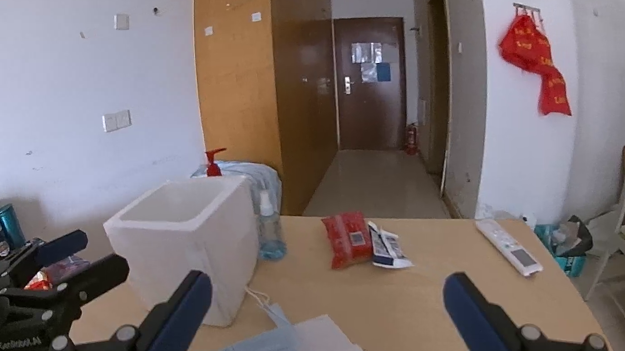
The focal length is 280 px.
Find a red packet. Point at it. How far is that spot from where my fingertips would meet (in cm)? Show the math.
Where the fingertips would meet: pixel (329, 270), depth ~ 12.9 cm
Red packet: pixel (346, 241), depth ~ 46.5 cm
Ahead = object depth - fingertip depth = 46.5 - 12.9 = 33.6 cm
Right of the fingertips ~ 3.1 cm
Down from the fingertips ~ 4.4 cm
Straight-line distance = sqrt(ahead**2 + right**2 + down**2) = sqrt(33.6**2 + 3.1**2 + 4.4**2) = 34.0 cm
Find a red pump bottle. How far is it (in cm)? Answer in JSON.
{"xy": [212, 166], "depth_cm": 47.0}
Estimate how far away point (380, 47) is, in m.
3.53
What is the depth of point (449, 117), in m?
2.15
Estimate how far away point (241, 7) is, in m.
1.42
